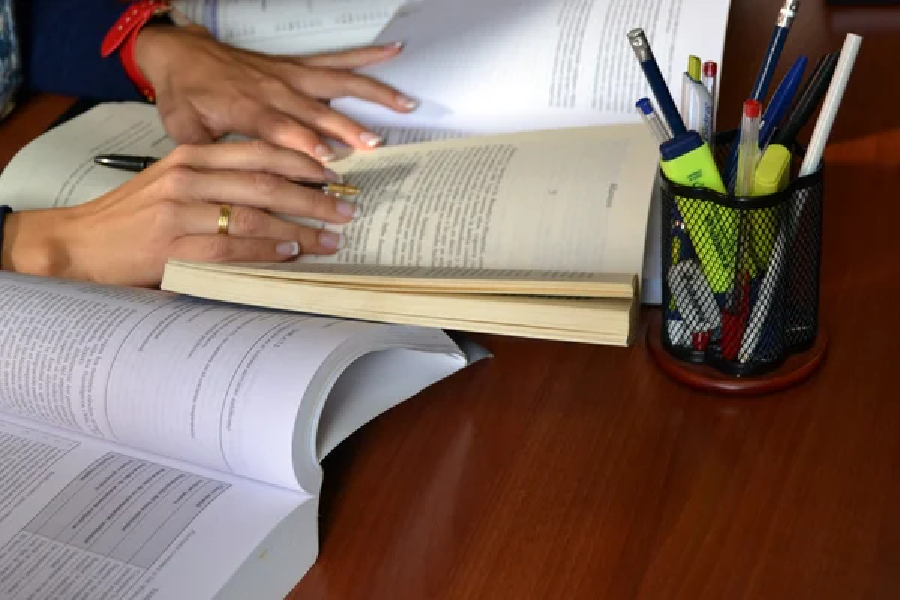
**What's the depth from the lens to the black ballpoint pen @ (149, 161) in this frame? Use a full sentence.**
Measured from the camera, the black ballpoint pen @ (149, 161) is 85.4cm away.

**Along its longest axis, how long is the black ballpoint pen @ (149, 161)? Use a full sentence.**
The true length of the black ballpoint pen @ (149, 161), not its pixel size, is 14.2cm.

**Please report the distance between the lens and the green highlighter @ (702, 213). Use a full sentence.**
From the viewpoint of this photo, the green highlighter @ (702, 213) is 63.6cm away.

